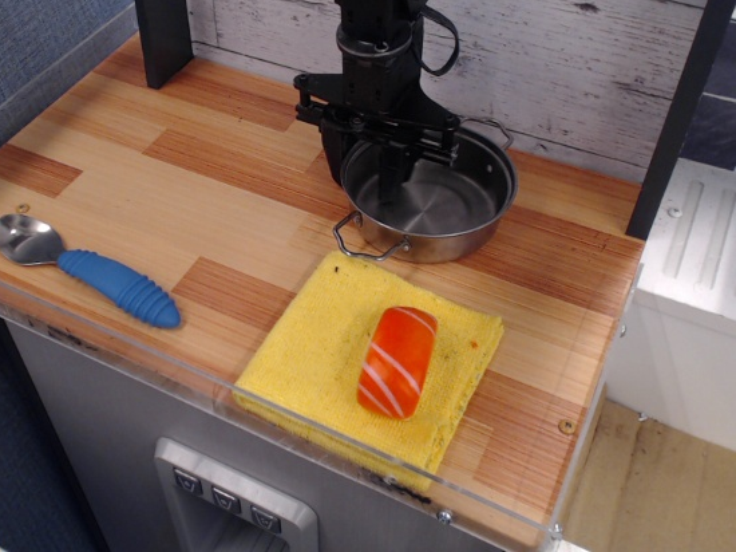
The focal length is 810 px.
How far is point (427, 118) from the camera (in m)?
0.453
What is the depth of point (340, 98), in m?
0.469
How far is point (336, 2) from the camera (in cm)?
43.0
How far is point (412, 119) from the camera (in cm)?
45.2
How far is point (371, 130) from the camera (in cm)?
47.7
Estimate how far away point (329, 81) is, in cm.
48.1
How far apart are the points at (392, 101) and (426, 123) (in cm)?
2.3
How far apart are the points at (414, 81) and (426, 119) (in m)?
0.036
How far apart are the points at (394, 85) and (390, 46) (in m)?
0.029
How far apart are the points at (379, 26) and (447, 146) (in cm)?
8.4
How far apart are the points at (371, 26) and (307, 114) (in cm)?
9.1
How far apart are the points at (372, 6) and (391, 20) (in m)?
0.012
